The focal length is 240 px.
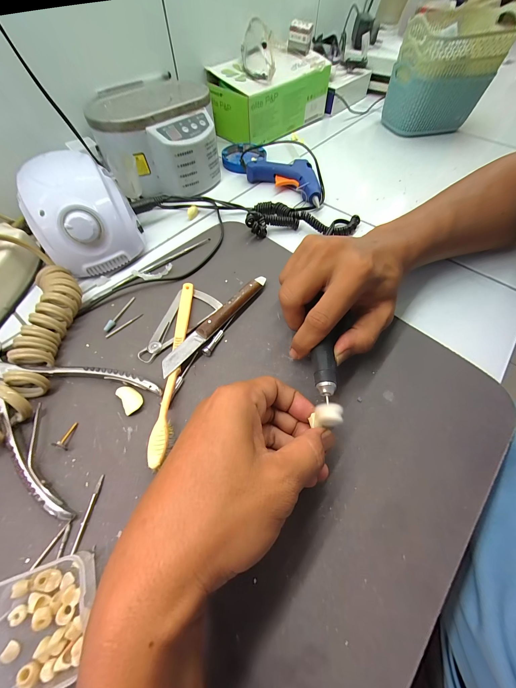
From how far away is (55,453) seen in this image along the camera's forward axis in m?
0.195

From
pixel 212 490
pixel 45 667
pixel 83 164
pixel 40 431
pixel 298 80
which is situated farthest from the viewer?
pixel 298 80

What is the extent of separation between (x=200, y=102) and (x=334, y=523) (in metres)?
0.511

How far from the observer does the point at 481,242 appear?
28.3cm

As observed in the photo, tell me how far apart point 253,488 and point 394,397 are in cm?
16.2

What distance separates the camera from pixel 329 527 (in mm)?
173

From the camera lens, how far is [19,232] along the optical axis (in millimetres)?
275

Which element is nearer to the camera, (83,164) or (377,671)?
(377,671)

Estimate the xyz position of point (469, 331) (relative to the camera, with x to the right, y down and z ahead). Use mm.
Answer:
(228, -14, 262)

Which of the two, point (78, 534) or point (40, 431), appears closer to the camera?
point (78, 534)

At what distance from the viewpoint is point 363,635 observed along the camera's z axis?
14.8 cm

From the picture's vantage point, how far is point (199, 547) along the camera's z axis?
10.0 centimetres

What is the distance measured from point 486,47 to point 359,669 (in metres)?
0.798

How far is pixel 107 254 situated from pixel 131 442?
0.210 m

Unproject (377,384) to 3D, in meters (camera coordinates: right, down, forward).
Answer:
(0.111, 0.038, 0.226)

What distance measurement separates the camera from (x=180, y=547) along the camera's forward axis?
0.099 metres

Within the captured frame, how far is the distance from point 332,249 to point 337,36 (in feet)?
2.736

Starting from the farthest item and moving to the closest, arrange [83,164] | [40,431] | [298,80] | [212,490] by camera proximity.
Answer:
1. [298,80]
2. [83,164]
3. [40,431]
4. [212,490]

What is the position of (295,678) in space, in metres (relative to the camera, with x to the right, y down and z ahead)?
(0.021, 0.189, 0.138)

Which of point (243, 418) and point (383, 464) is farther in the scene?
point (383, 464)

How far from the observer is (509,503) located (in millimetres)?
220

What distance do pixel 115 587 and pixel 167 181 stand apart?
0.433m

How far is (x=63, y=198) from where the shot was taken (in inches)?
9.84
